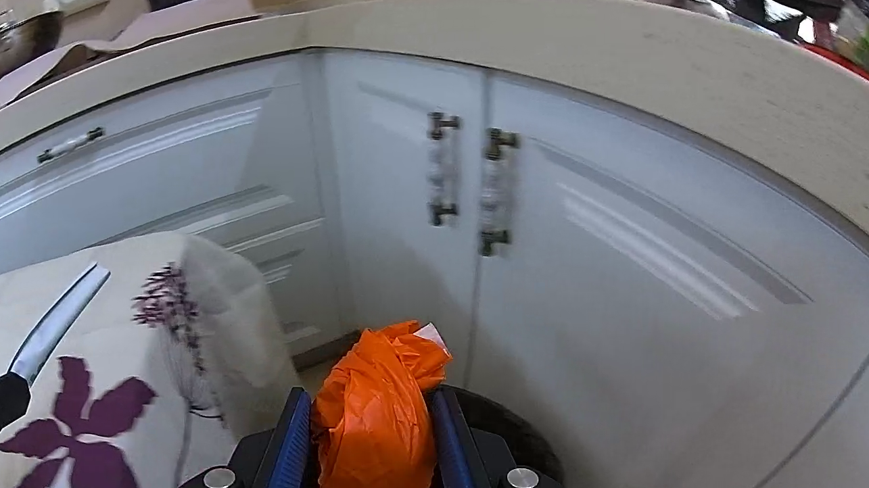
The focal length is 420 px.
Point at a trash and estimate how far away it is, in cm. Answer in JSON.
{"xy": [370, 414], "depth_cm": 10.3}
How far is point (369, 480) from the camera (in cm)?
9.9
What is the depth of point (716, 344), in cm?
19.6
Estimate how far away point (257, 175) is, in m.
0.673
